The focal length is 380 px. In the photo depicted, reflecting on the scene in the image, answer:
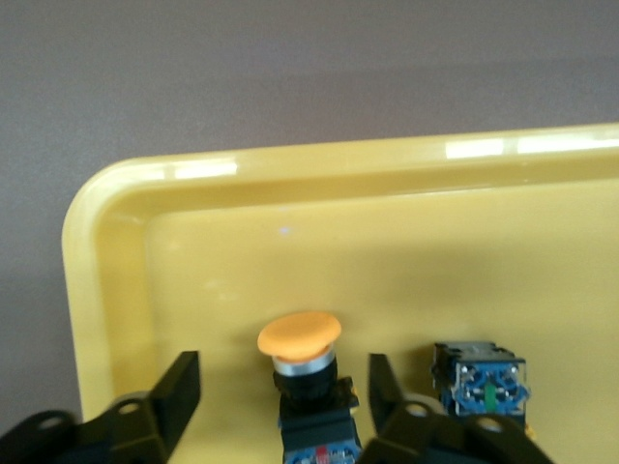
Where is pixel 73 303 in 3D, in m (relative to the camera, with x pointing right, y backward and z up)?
(-0.101, -0.157, -0.029)

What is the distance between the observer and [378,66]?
18.7cm

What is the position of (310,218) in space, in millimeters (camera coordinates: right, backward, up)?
(-1, -190, 7)

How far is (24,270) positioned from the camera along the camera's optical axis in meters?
0.186

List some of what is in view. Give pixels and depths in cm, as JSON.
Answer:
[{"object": "yellow-orange cap", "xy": [301, 341], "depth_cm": 16.3}]

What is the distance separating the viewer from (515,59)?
19.0 cm

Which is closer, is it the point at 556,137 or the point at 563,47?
the point at 556,137

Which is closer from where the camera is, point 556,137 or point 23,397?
point 556,137

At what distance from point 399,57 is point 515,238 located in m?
0.110

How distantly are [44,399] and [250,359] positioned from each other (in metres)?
0.108

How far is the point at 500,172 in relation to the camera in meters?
0.177

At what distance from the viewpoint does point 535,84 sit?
191 millimetres

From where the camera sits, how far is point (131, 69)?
18.3 cm

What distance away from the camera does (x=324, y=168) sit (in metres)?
0.161

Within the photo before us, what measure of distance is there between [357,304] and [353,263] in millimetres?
21

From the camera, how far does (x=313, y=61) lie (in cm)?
18.6

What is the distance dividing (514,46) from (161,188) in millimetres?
187

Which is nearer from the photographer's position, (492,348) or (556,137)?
(556,137)
